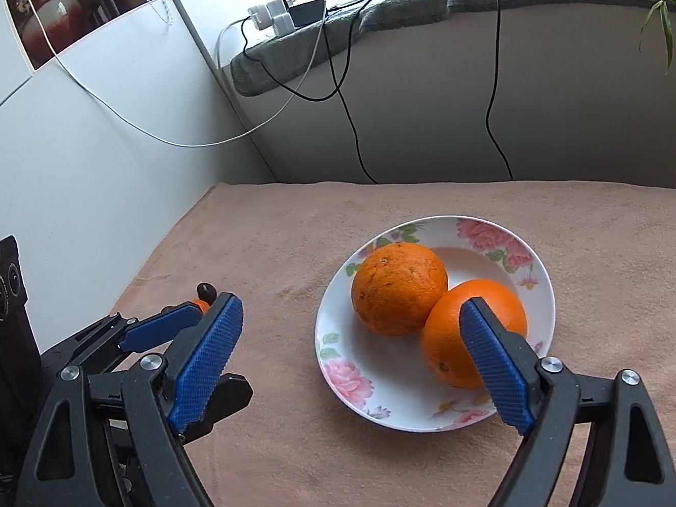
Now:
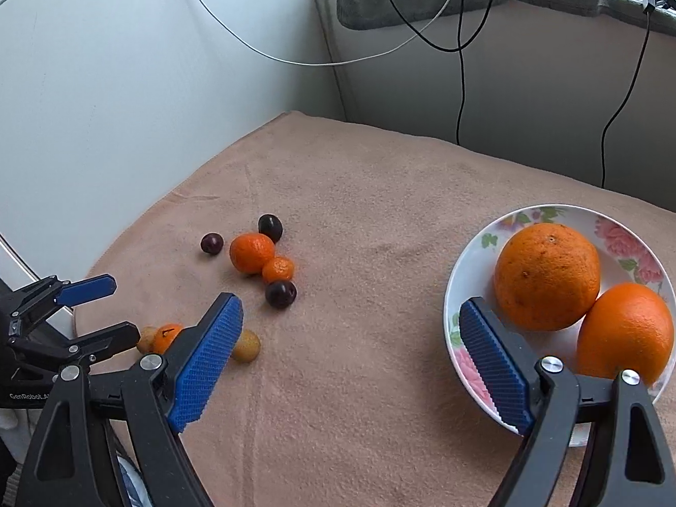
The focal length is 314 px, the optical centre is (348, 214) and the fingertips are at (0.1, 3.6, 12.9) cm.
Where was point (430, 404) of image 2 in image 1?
[325, 406]
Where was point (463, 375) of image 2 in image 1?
[332, 382]
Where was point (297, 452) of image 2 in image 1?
[241, 455]
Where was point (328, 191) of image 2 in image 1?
[246, 253]
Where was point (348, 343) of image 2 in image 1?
[266, 370]
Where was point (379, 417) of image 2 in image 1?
[290, 421]
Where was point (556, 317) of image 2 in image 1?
[396, 325]
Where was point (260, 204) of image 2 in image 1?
[200, 274]
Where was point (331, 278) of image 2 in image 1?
[250, 323]
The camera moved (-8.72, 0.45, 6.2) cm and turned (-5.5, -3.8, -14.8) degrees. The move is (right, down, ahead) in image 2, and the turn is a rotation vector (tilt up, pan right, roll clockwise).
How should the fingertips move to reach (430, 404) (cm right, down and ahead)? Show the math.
In image 1: (325, 406)
Lens distortion: too large to triangulate
Depth by eye ≈ 15.9 cm
Right of the camera ≈ 5.0 cm
Down from the camera ≈ 11.4 cm
Offset = (right, down, depth) − fingertips = (5.0, 11.4, 15.9) − (0.1, 3.6, 12.9) = (4.9, 7.8, 3.0) cm
Between the fingers? no
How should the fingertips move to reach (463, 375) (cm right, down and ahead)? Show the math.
In image 1: (332, 382)
Lens distortion: too large to triangulate
Depth by eye ≈ 14.3 cm
Right of the camera ≈ 6.1 cm
Down from the camera ≈ 8.5 cm
Offset = (right, down, depth) − fingertips = (6.1, 8.5, 14.3) − (0.1, 3.6, 12.9) = (6.0, 4.9, 1.4) cm
Between the fingers? no
